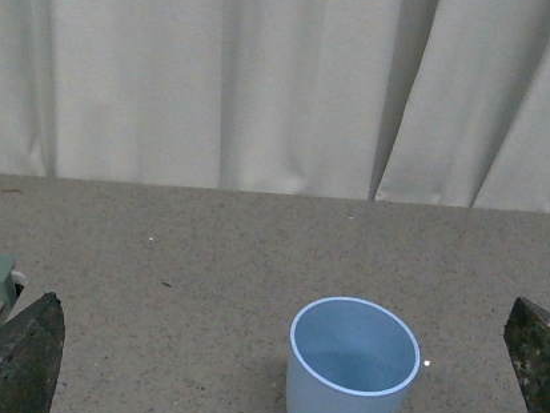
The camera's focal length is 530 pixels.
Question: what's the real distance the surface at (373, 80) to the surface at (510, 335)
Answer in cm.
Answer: 50.5 cm

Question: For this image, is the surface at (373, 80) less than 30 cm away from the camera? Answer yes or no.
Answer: no

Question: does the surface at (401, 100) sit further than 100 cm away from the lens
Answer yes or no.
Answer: no

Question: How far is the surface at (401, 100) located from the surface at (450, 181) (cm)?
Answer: 13.3 cm

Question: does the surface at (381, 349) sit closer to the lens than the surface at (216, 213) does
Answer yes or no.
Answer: yes

